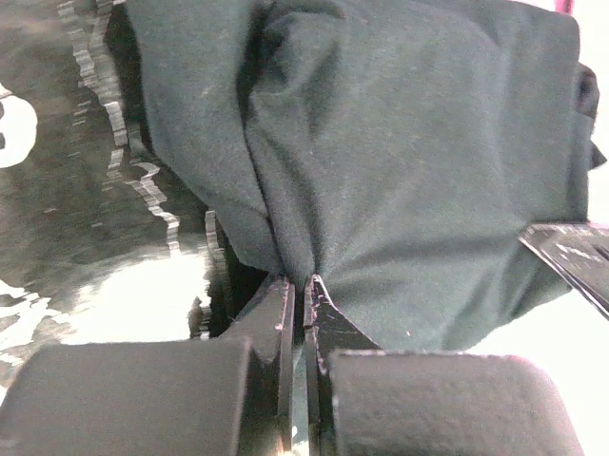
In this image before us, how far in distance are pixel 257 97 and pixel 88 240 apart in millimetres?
78

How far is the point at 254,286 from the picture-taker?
182 mm

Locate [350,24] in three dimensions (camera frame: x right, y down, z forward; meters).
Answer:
(0.017, -0.078, 0.138)

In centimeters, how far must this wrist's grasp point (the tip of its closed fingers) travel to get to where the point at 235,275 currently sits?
4.0

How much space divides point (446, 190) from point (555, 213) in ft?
0.285

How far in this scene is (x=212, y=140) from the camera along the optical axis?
0.126 m

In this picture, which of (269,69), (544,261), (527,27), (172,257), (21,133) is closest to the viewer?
(21,133)

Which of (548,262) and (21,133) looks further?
(548,262)

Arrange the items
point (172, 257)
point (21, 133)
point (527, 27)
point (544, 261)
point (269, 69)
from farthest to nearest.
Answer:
point (544, 261) → point (527, 27) → point (172, 257) → point (269, 69) → point (21, 133)

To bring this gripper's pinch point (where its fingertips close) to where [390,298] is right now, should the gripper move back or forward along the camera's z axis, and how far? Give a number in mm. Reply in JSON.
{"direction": "forward", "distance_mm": 30}

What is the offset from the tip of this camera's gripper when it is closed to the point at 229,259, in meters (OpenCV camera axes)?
(-0.033, -0.006, 0.020)

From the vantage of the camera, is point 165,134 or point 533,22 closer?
point 165,134

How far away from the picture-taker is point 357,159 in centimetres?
15.1

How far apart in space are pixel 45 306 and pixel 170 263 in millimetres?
45

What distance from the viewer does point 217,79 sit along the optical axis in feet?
0.417

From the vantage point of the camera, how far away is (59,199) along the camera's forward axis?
0.121 meters

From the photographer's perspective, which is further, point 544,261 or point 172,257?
point 544,261

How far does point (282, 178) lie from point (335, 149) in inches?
0.97

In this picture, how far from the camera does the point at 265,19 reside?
0.137m

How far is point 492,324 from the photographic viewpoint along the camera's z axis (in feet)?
0.792

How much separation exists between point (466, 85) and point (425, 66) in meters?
0.029

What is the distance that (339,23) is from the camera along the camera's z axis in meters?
0.136

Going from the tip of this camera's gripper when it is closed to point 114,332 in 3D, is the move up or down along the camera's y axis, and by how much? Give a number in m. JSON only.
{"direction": "down", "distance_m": 0.021}

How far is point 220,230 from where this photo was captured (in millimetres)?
161

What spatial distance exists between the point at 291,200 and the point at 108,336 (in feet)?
0.300

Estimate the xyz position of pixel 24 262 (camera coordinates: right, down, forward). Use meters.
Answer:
(-0.093, 0.010, 0.121)

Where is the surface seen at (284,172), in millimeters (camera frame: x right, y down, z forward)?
(-8, -22, 136)
